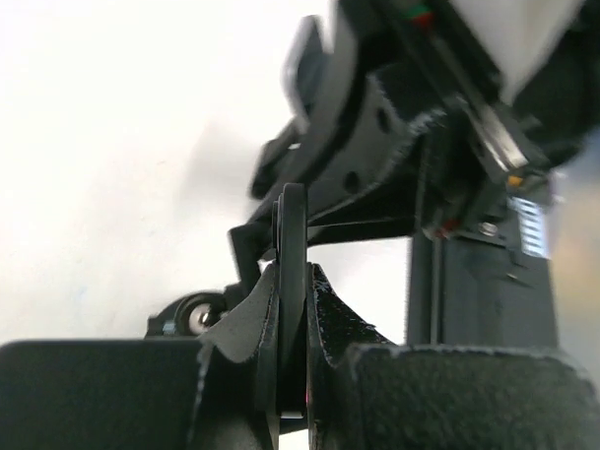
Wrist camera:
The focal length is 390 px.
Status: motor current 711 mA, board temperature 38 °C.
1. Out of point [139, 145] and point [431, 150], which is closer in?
point [431, 150]
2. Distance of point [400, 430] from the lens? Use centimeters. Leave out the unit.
3.0
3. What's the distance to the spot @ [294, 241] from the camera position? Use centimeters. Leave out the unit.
11.7
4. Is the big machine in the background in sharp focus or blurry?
It is blurry, especially towards the upper right.
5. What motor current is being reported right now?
The reported motor current is 711 mA.
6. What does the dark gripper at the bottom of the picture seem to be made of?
It seems to be made of black plastic with a slightly grainy surface.
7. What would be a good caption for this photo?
Black robotic hardware against a pale background
